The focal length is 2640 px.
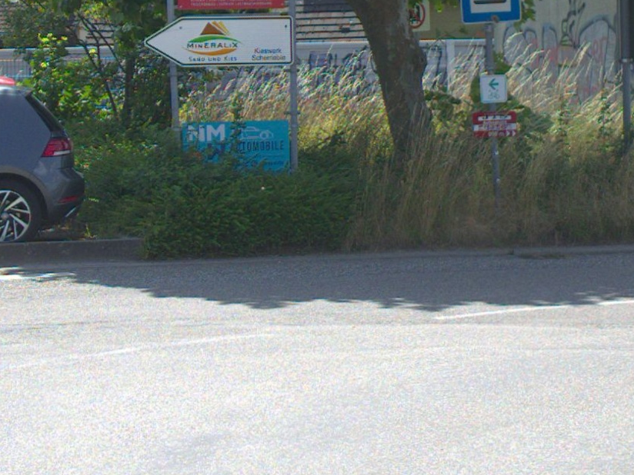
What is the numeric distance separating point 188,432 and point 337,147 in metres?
15.5

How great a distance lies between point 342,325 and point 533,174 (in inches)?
287

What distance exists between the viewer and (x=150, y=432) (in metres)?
12.0

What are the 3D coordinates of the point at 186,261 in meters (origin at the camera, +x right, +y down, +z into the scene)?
(-1.11, 0.20, 22.38)

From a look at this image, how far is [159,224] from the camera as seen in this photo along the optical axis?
22.7 meters

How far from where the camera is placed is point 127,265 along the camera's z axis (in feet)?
72.2

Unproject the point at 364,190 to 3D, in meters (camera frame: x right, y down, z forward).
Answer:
(0.42, -0.42, 23.63)

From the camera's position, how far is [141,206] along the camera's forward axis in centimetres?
2336

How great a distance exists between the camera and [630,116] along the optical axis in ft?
96.4

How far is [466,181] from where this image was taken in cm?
2371

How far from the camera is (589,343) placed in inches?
657

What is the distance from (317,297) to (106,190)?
5.22m

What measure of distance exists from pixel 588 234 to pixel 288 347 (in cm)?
786

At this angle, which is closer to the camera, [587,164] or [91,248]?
[91,248]

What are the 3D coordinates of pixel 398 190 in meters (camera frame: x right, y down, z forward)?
(0.73, -0.42, 23.67)

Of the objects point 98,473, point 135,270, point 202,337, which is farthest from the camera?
point 135,270

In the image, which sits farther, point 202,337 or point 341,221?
point 341,221

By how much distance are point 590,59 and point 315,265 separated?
13499 mm

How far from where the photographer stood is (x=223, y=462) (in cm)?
1118

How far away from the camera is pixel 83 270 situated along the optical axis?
21850 millimetres

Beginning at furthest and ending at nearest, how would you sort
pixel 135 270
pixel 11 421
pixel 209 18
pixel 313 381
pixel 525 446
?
pixel 209 18 > pixel 135 270 > pixel 313 381 > pixel 11 421 > pixel 525 446

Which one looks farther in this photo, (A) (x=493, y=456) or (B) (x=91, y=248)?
(B) (x=91, y=248)

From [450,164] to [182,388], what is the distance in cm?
992
